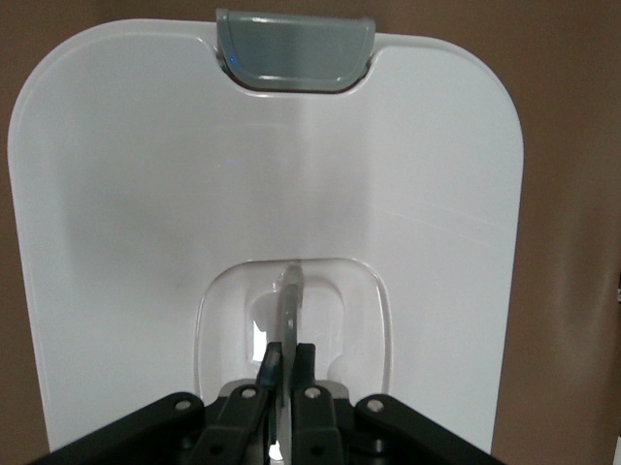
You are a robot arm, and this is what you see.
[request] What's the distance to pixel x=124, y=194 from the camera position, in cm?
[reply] 15.6 centimetres
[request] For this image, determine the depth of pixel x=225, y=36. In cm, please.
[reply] 14.3 centimetres
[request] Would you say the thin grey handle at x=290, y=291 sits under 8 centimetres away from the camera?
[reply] no
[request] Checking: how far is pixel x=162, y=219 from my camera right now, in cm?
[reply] 16.0 centimetres
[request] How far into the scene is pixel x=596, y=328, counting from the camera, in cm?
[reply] 44.4 centimetres
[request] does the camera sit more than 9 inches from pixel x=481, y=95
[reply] no
